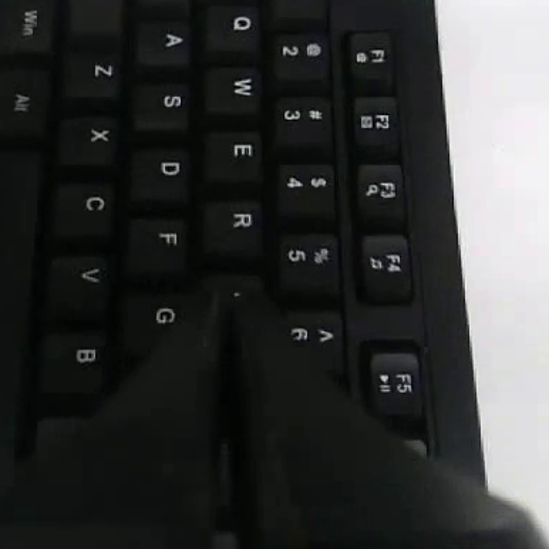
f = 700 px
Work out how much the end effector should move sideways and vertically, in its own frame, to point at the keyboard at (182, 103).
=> left: 1.0 cm / up: 2.8 cm
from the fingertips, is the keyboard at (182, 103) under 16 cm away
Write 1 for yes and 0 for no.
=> 1
